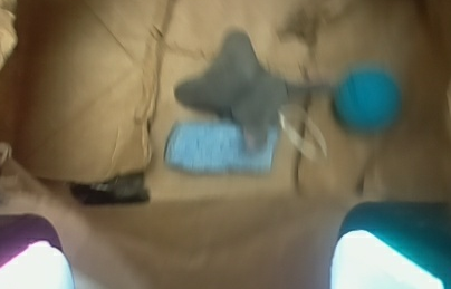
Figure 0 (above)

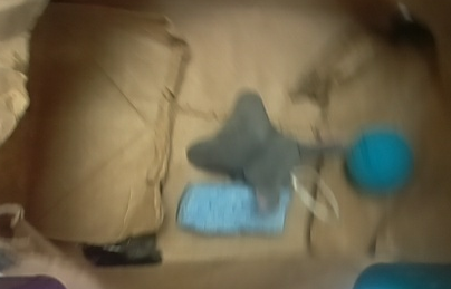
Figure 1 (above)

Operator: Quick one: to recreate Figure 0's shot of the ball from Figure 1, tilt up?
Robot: no
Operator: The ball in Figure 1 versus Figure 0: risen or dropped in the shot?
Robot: dropped
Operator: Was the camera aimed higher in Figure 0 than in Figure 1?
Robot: no
